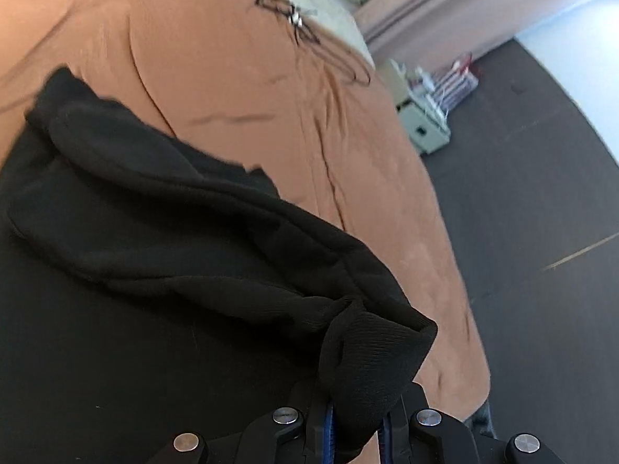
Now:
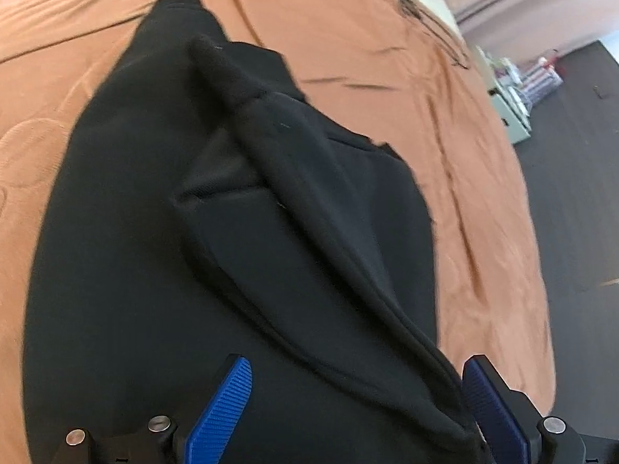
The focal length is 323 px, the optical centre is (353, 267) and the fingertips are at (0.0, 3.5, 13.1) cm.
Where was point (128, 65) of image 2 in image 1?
[21, 137]
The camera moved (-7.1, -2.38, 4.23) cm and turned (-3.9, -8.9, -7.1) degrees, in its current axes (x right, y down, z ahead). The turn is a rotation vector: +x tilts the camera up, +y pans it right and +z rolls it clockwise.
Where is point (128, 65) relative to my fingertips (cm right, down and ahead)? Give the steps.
Match in image 1: (21, 137)
Lens distortion: too large to triangulate
Estimated depth ≈ 13.2 cm
Right of the camera ≈ -13.9 cm
Down from the camera ≈ -12.5 cm
From the fingertips = (right, down, depth) - fingertips = (-13.9, -12.5, 13.2) - (0.0, 3.5, 13.1) = (-13.9, -16.0, 0.1) cm
Between the fingers? no
